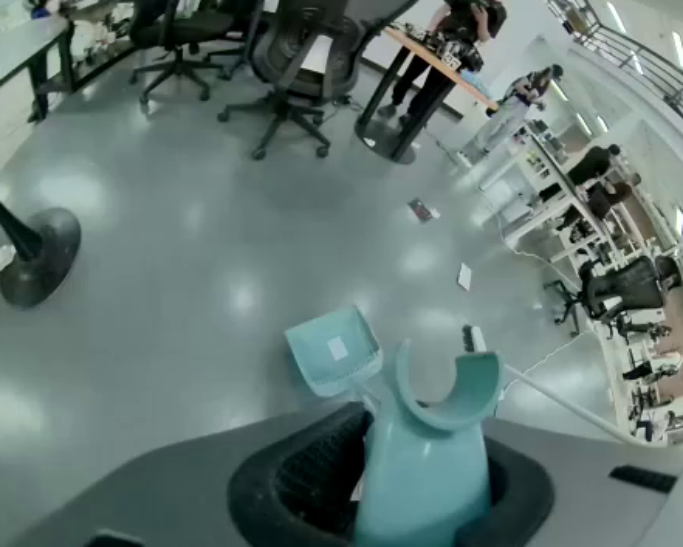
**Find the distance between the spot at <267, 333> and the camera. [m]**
0.84 meters

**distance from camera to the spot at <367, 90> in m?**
2.20 meters

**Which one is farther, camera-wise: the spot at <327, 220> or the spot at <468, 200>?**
the spot at <468, 200>

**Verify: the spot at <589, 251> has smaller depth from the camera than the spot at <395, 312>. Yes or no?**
no

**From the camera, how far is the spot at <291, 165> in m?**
1.27 meters

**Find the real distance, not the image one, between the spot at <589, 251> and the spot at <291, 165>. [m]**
3.95 meters

